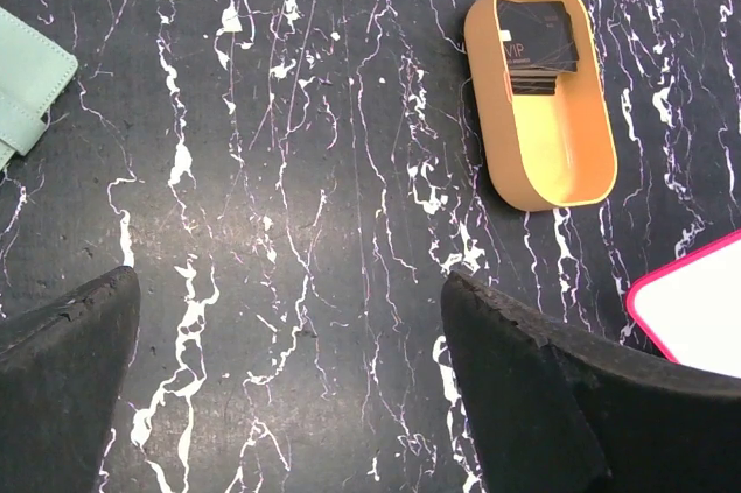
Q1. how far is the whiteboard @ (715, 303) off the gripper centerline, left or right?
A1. Taken left-right from the claw, the whiteboard @ (715, 303) is located 33.6 cm right.

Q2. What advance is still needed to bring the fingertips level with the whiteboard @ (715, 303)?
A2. Along where the gripper points, the separation between its tips and the whiteboard @ (715, 303) is 12.0 cm.

